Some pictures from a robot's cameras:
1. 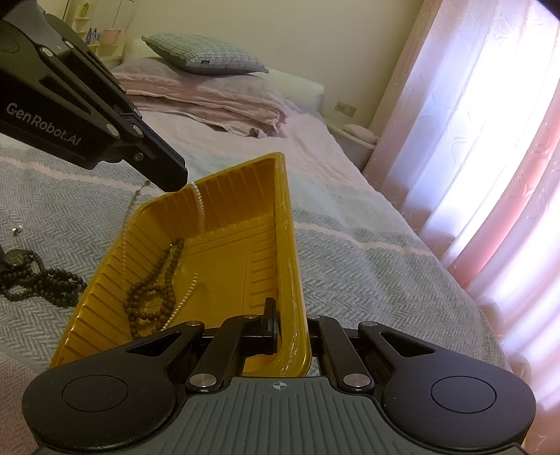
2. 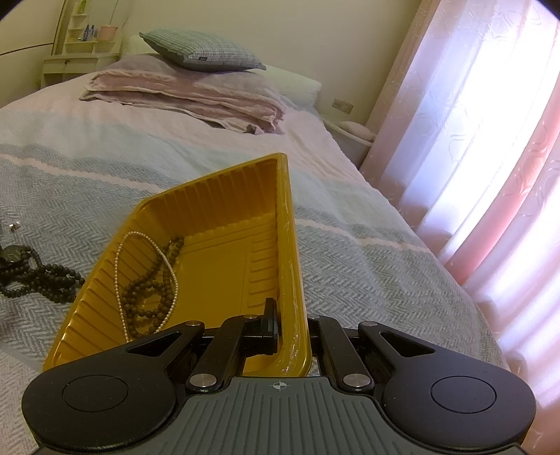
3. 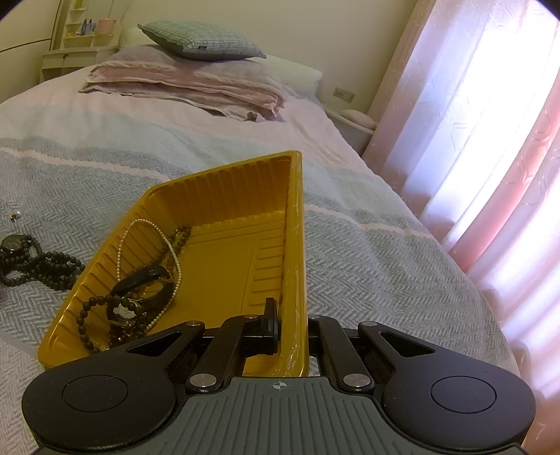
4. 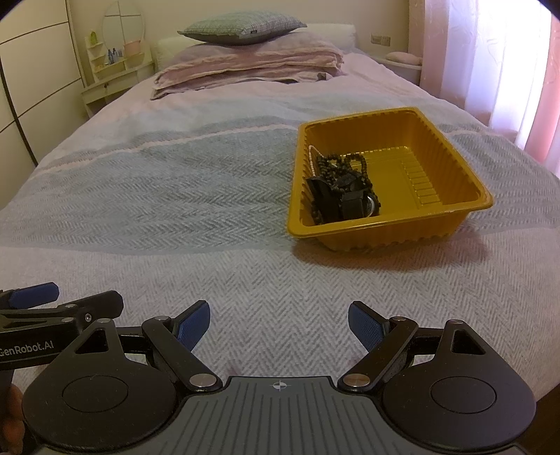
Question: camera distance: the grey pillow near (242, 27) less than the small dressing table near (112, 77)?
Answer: Yes.

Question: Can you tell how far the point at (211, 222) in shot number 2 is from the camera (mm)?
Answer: Along the camera's viewing axis, the point at (211, 222) in shot number 2 is 312 millimeters out.

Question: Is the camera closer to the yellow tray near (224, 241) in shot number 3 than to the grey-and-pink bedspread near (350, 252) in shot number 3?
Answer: Yes.

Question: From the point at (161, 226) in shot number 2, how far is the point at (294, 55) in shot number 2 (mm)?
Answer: distance from the point at (161, 226) in shot number 2 to the point at (294, 55) in shot number 2 is roughly 1855 millimeters

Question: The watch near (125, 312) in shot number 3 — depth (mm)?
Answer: Looking through the camera, the watch near (125, 312) in shot number 3 is about 187 millimeters away.

